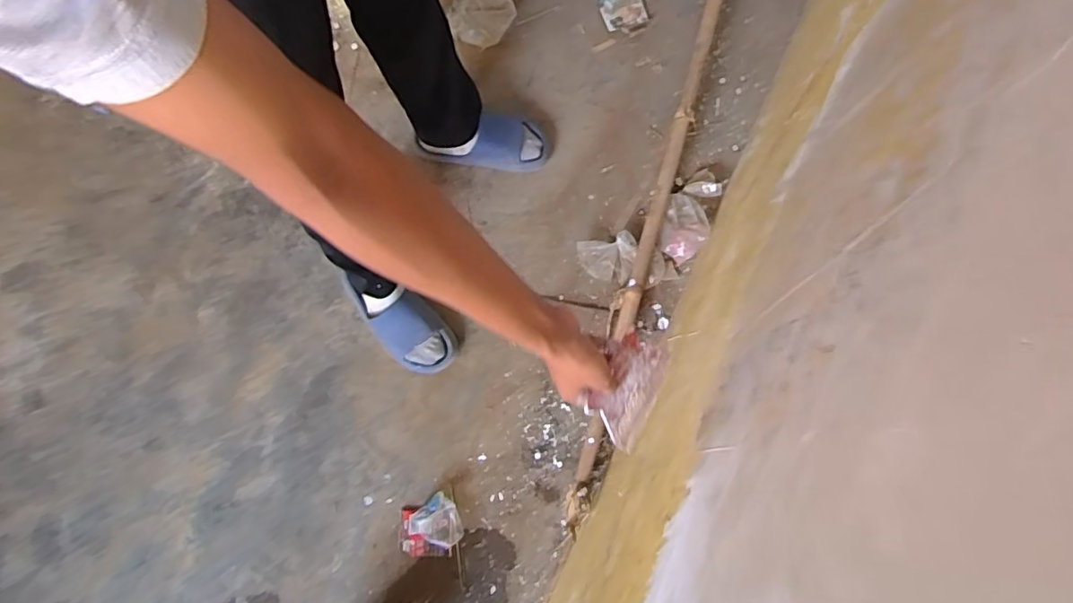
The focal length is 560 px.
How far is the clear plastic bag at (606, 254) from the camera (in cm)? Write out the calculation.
Opposite edges: (576, 249), (637, 249)
True span: about 13.0 cm
Span in pixels = 637 - 576 = 61 px
Distance from the camera = focal length * true span / span in pixels = 560 * 13.0 / 61 = 119.3 cm
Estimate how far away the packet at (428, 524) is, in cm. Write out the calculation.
Opposite edges: (438, 490), (438, 556)
True span: about 12.6 cm
Span in pixels = 556 - 490 = 66 px
Distance from the camera = focal length * true span / span in pixels = 560 * 12.6 / 66 = 106.9 cm
